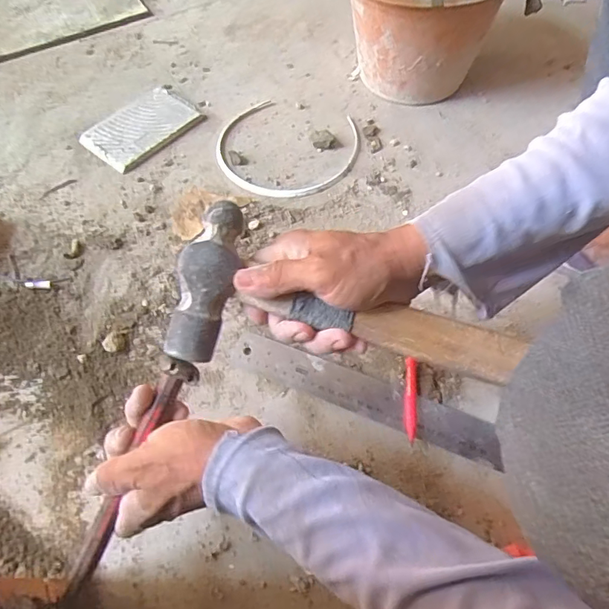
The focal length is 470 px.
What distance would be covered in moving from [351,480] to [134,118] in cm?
58.6

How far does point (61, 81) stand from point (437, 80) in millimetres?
559

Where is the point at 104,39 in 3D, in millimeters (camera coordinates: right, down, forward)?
(-323, -429, 756)

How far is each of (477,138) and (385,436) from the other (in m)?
0.449

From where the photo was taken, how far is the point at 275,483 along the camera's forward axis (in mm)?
266

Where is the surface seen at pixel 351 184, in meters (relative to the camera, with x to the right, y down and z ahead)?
(0.061, -0.156, 0.608)

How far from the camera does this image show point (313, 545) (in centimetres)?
25.0

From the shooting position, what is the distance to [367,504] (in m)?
0.262

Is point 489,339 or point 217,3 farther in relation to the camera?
point 217,3

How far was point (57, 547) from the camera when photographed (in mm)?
397

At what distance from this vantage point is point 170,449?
280mm

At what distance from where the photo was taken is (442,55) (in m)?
0.622

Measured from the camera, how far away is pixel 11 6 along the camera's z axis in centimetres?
78.8

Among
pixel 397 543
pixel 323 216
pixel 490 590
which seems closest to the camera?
pixel 490 590

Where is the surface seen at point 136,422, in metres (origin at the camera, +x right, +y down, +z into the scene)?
(-0.116, 0.081, 0.322)

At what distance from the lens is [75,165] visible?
2.021 feet

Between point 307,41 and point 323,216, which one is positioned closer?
point 323,216

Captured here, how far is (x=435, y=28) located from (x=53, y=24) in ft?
1.983

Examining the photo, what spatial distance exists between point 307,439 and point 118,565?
190 millimetres

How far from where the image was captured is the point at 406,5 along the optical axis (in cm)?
54.2

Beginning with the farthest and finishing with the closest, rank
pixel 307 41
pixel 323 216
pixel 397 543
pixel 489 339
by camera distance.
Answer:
pixel 307 41 > pixel 323 216 > pixel 489 339 > pixel 397 543

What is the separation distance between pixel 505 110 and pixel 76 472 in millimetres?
706

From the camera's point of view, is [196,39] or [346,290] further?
[196,39]
